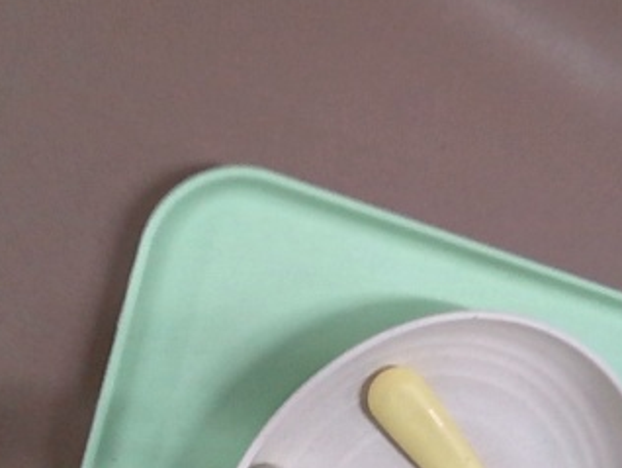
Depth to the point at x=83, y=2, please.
The depth is 245 millimetres.
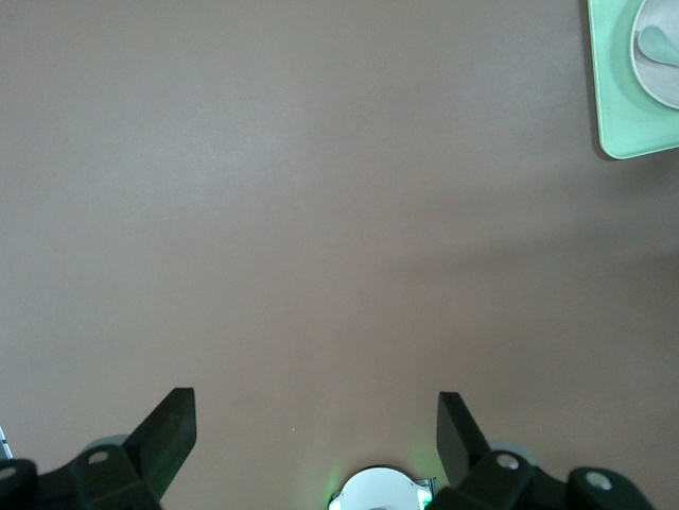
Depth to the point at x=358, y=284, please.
The depth is 663 millimetres.
